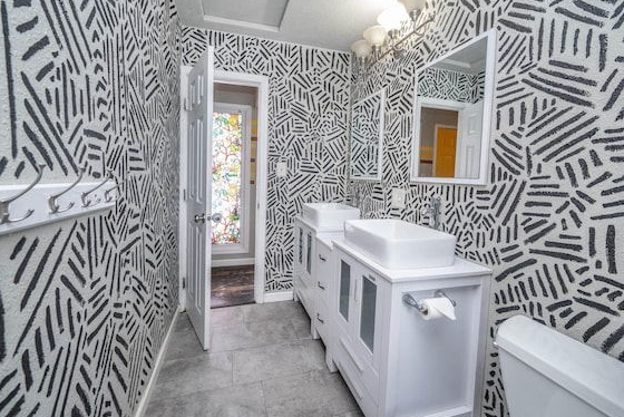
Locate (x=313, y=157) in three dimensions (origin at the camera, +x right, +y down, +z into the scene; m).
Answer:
(0.01, -0.50, 2.49)

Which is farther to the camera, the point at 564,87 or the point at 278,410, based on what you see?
the point at 278,410

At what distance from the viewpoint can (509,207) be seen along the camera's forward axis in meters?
1.12

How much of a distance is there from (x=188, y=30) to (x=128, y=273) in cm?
207

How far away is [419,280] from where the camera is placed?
1.10 metres

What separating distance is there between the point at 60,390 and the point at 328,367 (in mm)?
1349

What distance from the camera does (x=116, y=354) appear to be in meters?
1.01

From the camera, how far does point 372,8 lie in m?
1.82

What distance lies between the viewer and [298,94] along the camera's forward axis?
2380mm

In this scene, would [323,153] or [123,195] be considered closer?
[123,195]

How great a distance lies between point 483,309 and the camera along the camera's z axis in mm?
1201

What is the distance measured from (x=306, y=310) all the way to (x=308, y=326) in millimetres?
120

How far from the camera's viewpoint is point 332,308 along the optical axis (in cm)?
164

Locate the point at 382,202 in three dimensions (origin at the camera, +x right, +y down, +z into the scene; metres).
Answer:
(0.54, -0.05, 2.01)

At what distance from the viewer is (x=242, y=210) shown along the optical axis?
139 inches

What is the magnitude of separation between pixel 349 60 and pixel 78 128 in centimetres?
239

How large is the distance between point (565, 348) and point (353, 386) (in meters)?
0.92

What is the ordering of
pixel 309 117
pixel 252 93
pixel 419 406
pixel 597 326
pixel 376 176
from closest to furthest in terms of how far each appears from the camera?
pixel 597 326, pixel 419 406, pixel 376 176, pixel 309 117, pixel 252 93

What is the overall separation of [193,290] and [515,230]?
2.07 metres

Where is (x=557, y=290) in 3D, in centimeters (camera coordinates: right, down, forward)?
(87, 29, 96)

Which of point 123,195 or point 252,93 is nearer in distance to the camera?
point 123,195

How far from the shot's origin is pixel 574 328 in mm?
922

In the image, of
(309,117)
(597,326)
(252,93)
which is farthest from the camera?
(252,93)
